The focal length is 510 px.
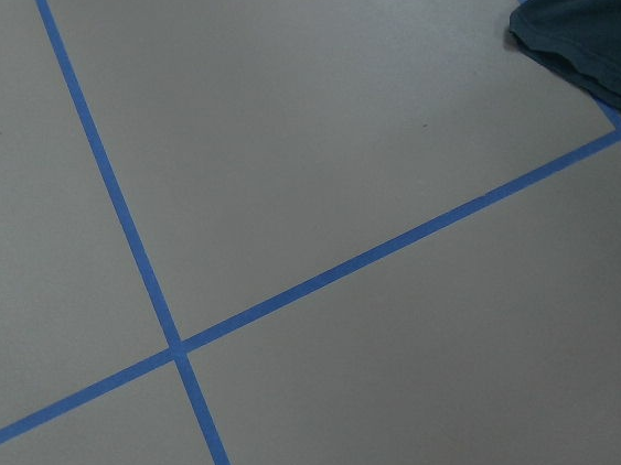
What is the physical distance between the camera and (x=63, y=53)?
1.528ft

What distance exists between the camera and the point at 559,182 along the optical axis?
16.45 inches

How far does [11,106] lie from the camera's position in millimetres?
452

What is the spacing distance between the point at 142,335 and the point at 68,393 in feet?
0.22

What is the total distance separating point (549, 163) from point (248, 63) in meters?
0.27

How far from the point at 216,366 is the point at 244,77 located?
24.9cm

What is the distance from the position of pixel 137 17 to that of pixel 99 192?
17.6 centimetres

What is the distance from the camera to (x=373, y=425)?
14.54 inches

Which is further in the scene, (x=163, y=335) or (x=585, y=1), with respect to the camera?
(x=585, y=1)

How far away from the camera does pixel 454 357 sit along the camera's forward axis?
0.38 m

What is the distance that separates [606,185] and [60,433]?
1.513 ft

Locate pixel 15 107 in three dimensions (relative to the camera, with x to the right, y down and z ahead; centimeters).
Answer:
(-26.4, -11.2, 45.1)

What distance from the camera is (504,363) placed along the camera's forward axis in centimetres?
37.9

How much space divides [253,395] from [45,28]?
1.272 feet

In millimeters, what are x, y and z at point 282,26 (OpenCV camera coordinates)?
(-25, -189, 468)

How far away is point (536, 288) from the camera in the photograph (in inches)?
15.51

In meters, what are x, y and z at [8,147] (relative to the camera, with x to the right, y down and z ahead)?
(-0.264, -0.075, 0.440)

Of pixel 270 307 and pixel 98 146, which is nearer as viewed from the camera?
pixel 270 307

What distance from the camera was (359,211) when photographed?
16.36 inches

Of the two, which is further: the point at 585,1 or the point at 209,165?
the point at 585,1

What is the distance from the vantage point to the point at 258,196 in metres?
0.42
